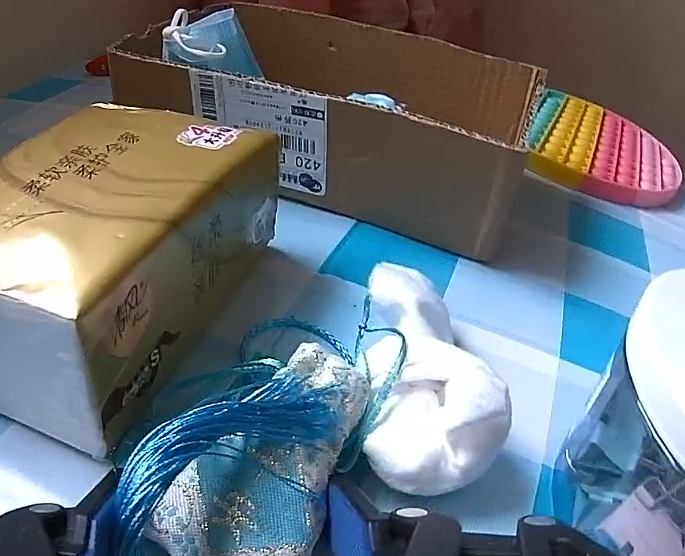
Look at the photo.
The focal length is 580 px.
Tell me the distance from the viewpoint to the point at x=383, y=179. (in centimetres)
Around 28 centimetres.
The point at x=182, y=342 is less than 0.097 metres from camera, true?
no
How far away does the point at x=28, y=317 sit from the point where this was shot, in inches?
5 inches, roughly.
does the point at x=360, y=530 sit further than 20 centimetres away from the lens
no
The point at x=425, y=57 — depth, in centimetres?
Roughly 36 centimetres from the viewpoint.
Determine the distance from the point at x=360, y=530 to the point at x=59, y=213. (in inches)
About 5 inches.
